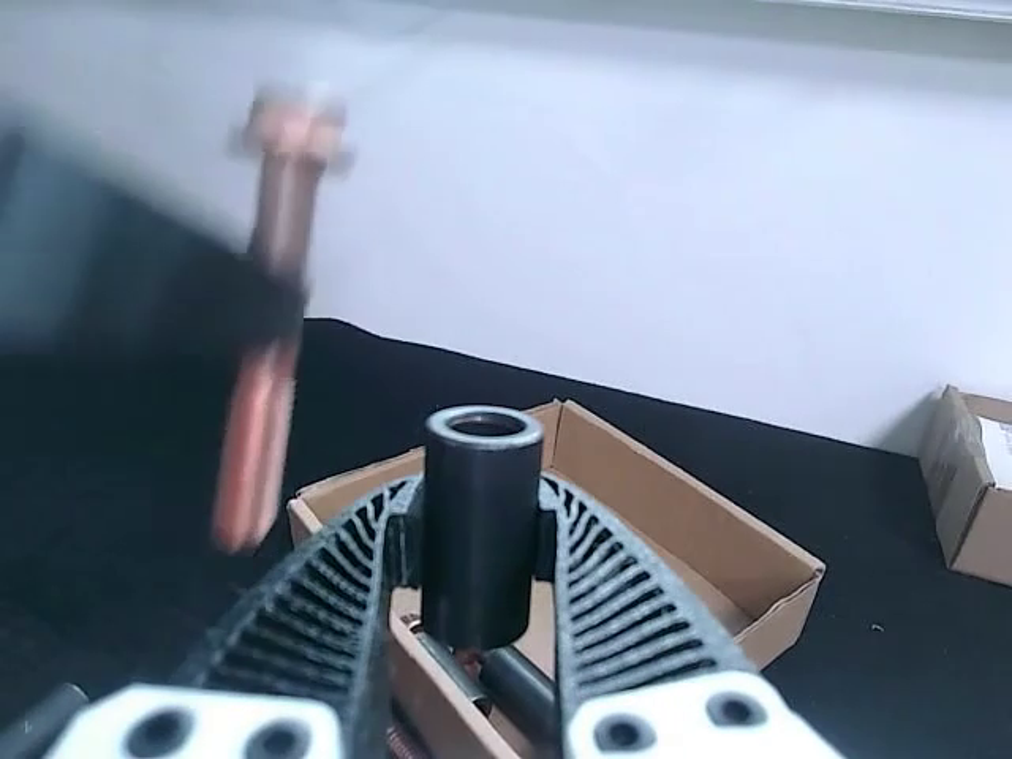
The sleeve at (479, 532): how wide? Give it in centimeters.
Roughly 2.0 cm
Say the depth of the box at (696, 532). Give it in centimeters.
Roughly 33.5 cm
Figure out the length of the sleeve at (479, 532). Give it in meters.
Roughly 0.042 m
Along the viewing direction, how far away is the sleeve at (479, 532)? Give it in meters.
Roughly 0.118 m
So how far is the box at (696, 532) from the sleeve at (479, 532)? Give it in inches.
Roughly 9.5 in
